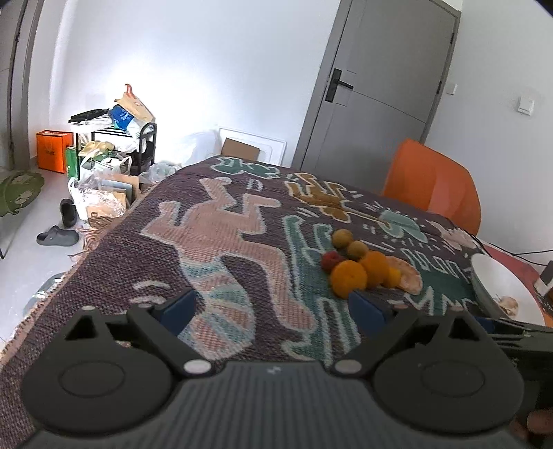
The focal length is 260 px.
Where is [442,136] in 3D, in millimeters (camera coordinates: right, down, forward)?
(1152, -639, 1384)

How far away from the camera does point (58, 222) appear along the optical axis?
120.6cm

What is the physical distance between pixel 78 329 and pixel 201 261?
0.175 metres

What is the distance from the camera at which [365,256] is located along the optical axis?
0.278m

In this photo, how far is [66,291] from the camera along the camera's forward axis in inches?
6.41

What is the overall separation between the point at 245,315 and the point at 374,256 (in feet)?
0.515

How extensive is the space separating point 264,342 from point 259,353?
12 mm

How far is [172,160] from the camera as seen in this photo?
1.718 m

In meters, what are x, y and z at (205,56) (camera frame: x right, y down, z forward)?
(-0.451, -1.159, 1.387)

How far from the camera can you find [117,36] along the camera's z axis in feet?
4.060

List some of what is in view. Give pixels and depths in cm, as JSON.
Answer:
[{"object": "orange chair", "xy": [432, 183], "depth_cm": 81.4}]

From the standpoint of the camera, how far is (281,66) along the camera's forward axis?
1420 millimetres

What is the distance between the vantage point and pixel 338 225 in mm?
380

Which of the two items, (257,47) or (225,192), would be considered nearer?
(225,192)

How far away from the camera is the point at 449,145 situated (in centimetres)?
130.8

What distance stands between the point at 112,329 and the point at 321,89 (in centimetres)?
173.9

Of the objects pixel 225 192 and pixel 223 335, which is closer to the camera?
pixel 223 335

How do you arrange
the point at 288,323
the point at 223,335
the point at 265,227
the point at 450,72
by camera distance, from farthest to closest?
the point at 450,72 → the point at 265,227 → the point at 288,323 → the point at 223,335
